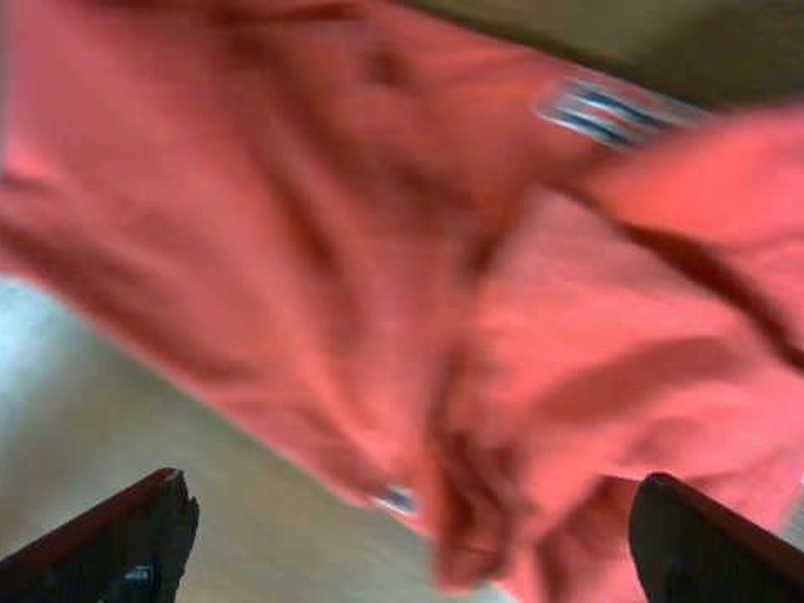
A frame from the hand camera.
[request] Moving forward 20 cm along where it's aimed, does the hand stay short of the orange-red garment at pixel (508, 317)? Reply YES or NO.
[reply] NO
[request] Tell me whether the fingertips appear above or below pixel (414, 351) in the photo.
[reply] below
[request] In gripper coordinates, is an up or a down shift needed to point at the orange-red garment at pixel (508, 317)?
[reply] down
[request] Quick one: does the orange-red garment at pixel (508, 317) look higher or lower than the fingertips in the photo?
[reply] higher
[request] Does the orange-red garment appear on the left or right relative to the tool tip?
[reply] right
